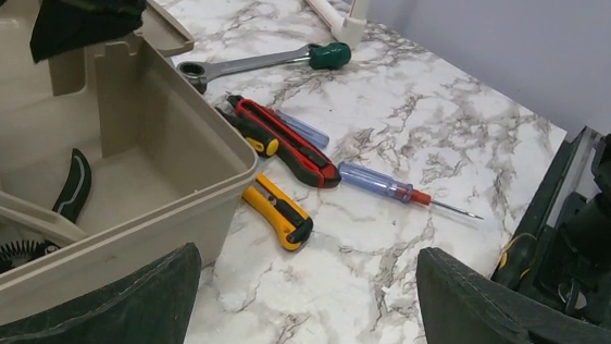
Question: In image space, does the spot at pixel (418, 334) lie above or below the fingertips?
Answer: The spot at pixel (418, 334) appears below the fingertips in the camera image.

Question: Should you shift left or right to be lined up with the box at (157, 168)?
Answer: Left!

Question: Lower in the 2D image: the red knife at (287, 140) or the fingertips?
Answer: In the 2D image, the fingertips appear lower than the red knife at (287, 140).

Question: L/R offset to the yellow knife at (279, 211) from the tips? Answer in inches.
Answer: Probably 1.4 in to the left.

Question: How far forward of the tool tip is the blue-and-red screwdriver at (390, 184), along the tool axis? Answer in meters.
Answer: The blue-and-red screwdriver at (390, 184): 0.225 m.

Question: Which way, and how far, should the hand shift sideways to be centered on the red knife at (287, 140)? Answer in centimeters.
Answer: Should be 3.6 cm to the left.

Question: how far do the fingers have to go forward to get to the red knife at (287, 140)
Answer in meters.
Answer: 0.257 m ahead.

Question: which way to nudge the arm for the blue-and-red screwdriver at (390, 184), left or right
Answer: Right, that's it.

